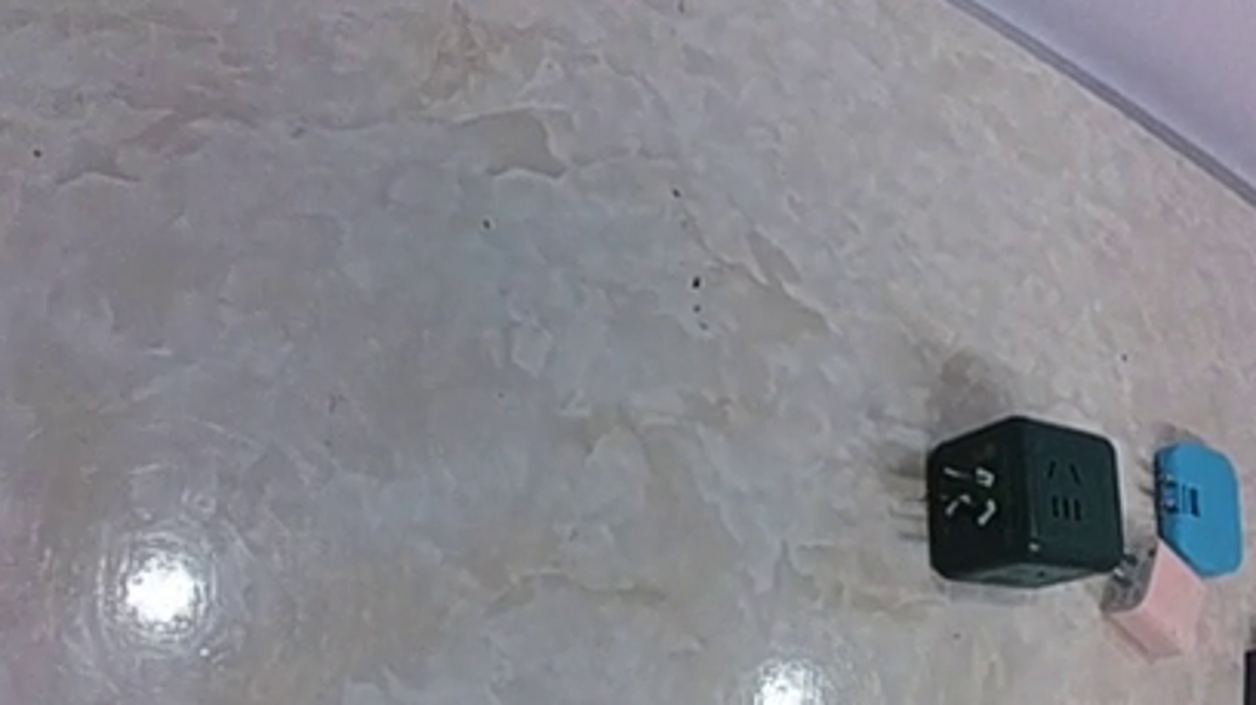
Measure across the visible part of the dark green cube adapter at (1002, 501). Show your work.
Physical size ≈ 7.7 cm
Opposite edges: (928, 501), (1122, 501)
Apparent size = 1122 - 928 = 194 px
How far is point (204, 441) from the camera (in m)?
0.295
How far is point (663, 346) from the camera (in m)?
0.388
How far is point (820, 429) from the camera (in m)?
0.417
